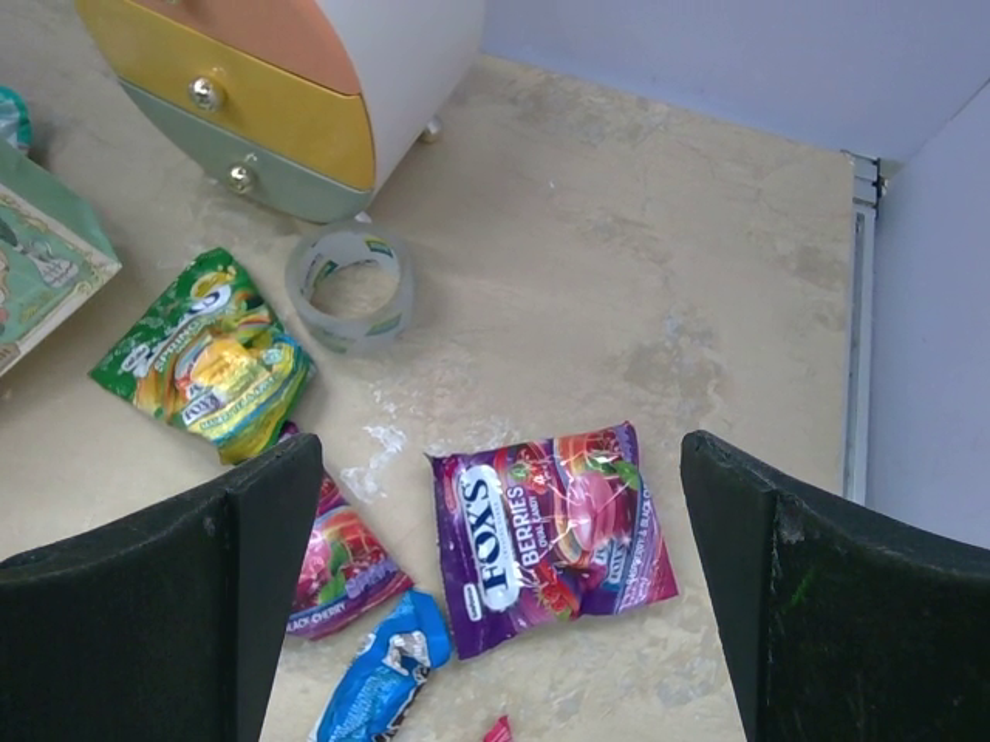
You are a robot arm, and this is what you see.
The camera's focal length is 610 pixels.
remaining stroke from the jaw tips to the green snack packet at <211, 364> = 7 in
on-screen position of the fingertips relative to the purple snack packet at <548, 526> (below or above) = Above
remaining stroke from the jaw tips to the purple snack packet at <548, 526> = 4 in
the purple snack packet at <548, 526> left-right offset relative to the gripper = Right 1 in
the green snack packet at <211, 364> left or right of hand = Left
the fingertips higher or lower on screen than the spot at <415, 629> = Higher
